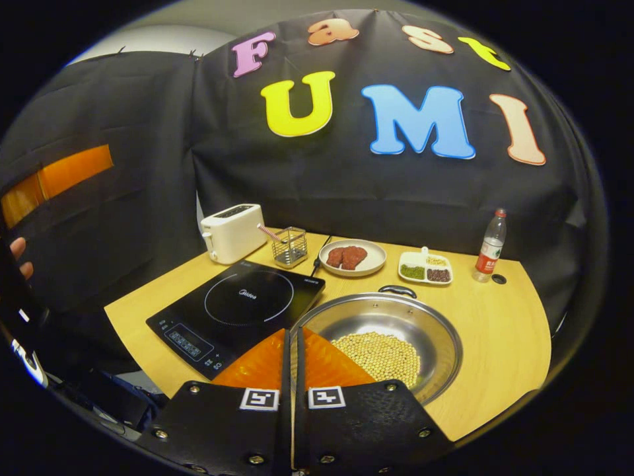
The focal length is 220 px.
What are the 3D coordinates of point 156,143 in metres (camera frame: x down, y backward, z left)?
(-0.629, -0.837, 0.889)

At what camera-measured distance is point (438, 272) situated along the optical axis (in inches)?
20.71

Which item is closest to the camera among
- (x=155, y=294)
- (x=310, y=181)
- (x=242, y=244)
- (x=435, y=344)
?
(x=435, y=344)

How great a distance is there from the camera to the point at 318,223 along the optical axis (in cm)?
87.6

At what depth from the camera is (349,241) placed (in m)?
0.736

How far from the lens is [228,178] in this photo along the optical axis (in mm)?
929

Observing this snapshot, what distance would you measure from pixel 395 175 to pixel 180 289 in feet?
2.571

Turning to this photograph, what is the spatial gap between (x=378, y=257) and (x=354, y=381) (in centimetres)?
60.5

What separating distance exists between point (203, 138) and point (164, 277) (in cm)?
78.7

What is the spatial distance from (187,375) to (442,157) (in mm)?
896

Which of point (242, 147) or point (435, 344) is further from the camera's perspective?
point (242, 147)

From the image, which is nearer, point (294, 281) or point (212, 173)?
point (294, 281)

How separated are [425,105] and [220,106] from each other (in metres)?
0.890

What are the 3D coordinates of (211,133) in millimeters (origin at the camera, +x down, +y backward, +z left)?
(-587, -828, 497)

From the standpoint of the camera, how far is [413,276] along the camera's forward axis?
530 mm

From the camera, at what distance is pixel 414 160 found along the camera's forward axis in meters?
0.605

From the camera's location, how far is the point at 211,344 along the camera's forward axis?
273 millimetres

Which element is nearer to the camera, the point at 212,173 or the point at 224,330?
the point at 224,330

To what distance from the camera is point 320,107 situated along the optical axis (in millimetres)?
645

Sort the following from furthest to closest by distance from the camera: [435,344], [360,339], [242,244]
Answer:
1. [242,244]
2. [360,339]
3. [435,344]

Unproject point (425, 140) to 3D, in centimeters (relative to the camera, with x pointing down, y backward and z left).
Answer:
(-35.1, -55.2, -36.0)

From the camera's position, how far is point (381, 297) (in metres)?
0.365
